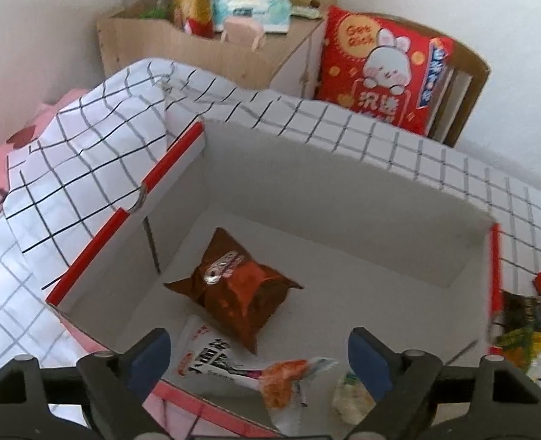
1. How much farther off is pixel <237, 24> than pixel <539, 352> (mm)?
327
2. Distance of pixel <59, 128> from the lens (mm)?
421
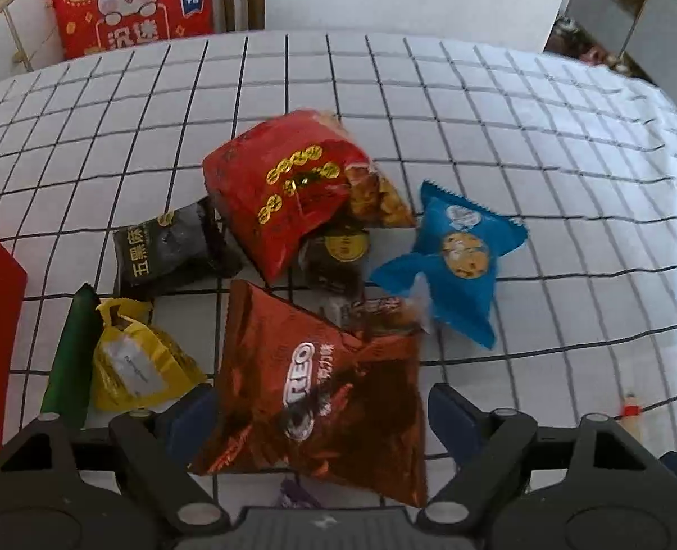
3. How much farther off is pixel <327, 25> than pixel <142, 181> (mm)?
675
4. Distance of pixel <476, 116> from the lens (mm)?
314
